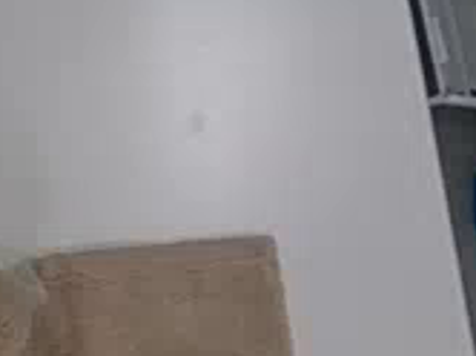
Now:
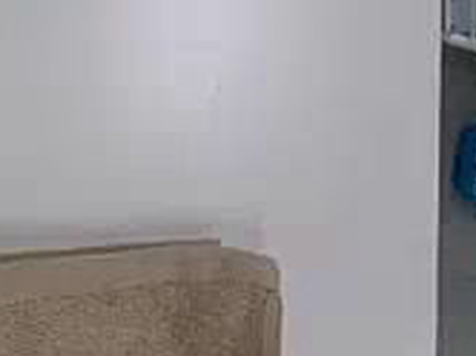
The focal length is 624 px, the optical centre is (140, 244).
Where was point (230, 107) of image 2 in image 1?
[294, 200]
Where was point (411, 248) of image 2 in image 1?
[442, 283]
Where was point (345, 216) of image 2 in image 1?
[387, 266]
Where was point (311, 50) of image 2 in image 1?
[341, 151]
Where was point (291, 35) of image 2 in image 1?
[326, 144]
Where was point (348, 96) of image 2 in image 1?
[373, 179]
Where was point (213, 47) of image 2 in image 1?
[276, 161]
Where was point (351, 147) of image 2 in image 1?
[382, 215]
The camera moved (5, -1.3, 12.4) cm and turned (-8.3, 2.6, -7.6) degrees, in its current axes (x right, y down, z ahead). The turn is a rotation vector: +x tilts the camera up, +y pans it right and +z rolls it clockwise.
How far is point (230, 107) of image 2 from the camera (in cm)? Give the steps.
In image 1: (294, 200)
Lens distortion: small
Corrected for the turn = (294, 200) rotated by (8.3, -2.6, 7.6) degrees = (277, 128)
Disparity in x = 277 - 230 = 47 px
Pixels from centre = 277 - 140 = 137 px
Depth = (focal length × move right - pixels from centre × move ahead) / disparity = (624 × 5 - 137 × 12.4) / 47 = (3120 - 1698.8) / 47 = 1421.2 / 47 = 30.2 cm
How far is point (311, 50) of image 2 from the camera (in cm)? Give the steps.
In image 1: (341, 151)
Lens distortion: small
Corrected for the turn = (341, 151) rotated by (8.3, -2.6, 7.6) degrees = (332, 85)
Disparity in y = 85 - 50 = 35 px
Pixels from centre = 85 - 244 = -159 px
Depth = (focal length × move down - pixels from centre × move ahead) / disparity = (624 × (-1.3) - (-159) × 12.4) / 35 = (-811.2 - (-1971.6)) / 35 = 1160.4 / 35 = 33.2 cm
